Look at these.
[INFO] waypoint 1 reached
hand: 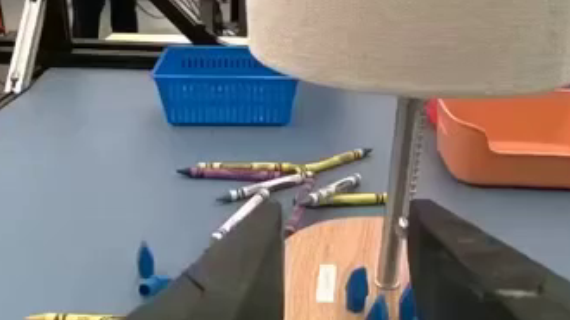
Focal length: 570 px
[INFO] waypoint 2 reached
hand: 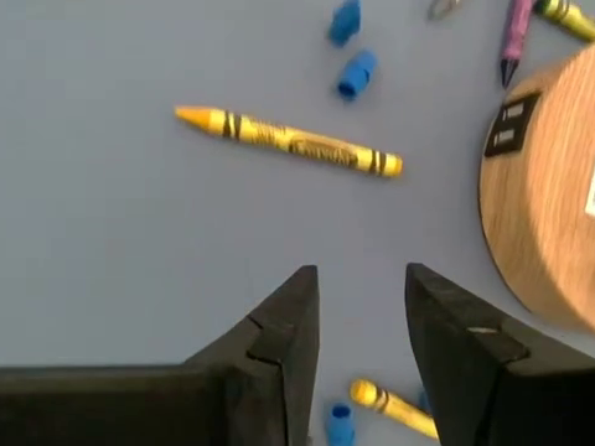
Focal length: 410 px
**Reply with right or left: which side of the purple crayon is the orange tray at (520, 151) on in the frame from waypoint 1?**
right

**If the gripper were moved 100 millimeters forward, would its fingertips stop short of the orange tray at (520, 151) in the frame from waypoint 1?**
yes

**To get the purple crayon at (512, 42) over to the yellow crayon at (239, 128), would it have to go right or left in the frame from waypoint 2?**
left

